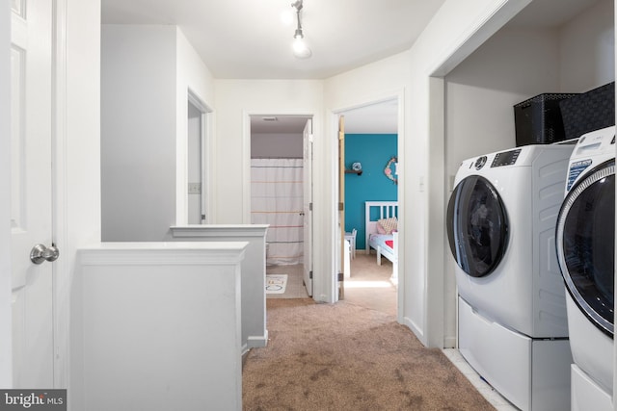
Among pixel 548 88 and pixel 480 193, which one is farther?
pixel 548 88

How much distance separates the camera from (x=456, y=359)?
214 centimetres

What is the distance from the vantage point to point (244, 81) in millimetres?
3291

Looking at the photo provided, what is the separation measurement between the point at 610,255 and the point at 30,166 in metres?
1.90

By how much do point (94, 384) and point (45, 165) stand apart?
87 cm

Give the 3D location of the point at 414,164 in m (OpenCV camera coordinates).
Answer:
(0.84, -0.33, 2.59)

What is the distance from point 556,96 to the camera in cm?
189

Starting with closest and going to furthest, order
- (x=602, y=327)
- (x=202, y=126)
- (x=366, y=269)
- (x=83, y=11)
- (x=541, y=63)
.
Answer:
(x=602, y=327), (x=83, y=11), (x=541, y=63), (x=202, y=126), (x=366, y=269)

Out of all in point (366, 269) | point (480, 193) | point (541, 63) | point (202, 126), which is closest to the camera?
point (480, 193)

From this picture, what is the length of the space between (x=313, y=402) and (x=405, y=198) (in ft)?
5.61

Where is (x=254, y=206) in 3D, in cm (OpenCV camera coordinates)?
(-87, 2, 523)

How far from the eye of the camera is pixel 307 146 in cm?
351

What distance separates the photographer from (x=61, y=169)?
3.85ft

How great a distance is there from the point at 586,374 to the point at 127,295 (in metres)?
1.75

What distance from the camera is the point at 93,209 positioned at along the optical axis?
1.38 metres

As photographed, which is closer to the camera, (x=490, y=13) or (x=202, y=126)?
(x=490, y=13)

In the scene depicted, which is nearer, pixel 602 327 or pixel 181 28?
pixel 602 327

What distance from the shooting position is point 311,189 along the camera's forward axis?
3.36m

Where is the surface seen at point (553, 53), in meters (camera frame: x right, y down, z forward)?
(1.69, -1.05, 2.26)

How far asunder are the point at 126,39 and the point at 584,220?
2.77 meters

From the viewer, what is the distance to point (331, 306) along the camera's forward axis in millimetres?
3209

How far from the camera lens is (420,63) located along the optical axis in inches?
95.6

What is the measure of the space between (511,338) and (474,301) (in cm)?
29
